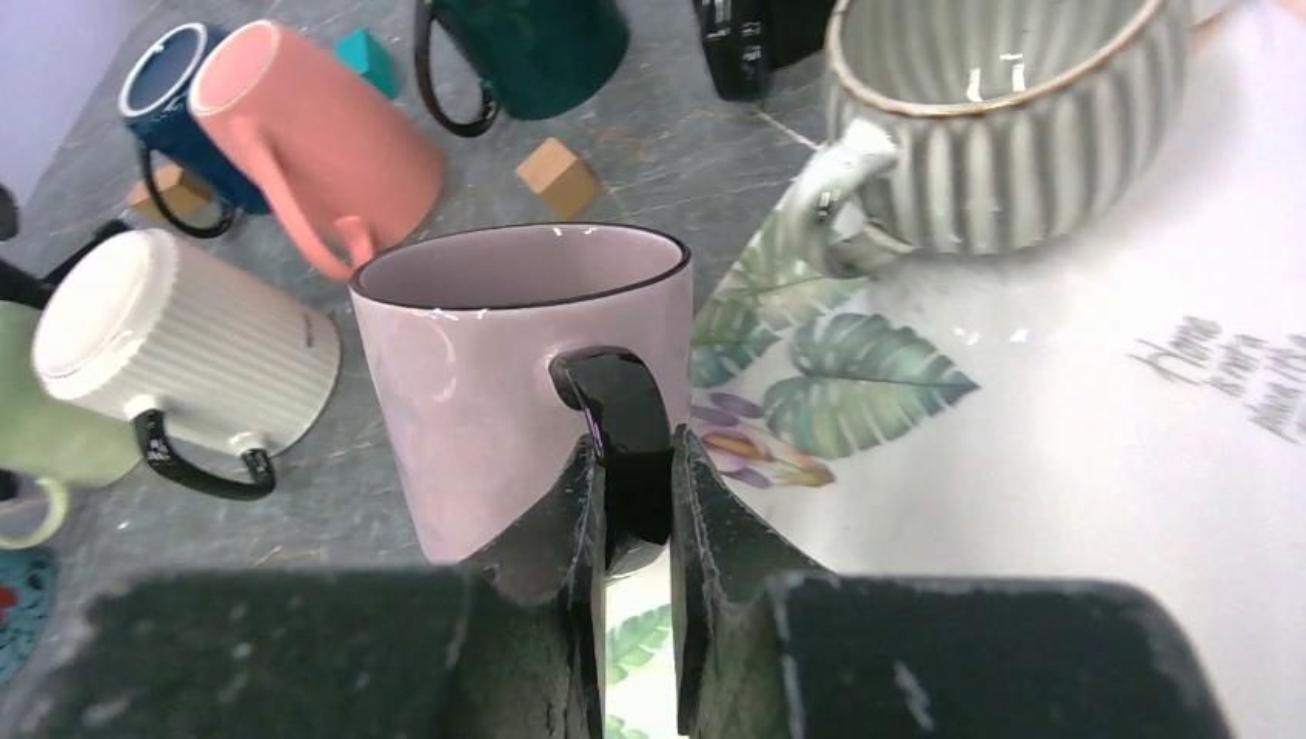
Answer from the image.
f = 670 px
Question: is the wooden block at x=555, y=176 over 2.2 centimeters wide
[1] No
[2] Yes
Answer: [2]

Question: Of the two, the wooden block at x=555, y=176 and the mauve ceramic mug at x=524, y=319, which one is farther back?
[1] the mauve ceramic mug
[2] the wooden block
Answer: [2]

Question: dist the wooden block at x=555, y=176 to the pink mug at x=342, y=162?
[1] 11.2 centimeters
[2] 3.0 centimeters
[3] 5.8 centimeters
[4] 21.7 centimeters
Answer: [1]

Question: At what distance from the camera does the pink mug at x=342, y=162 appear?
[1] 33.1 centimeters
[2] 61.6 centimeters
Answer: [1]

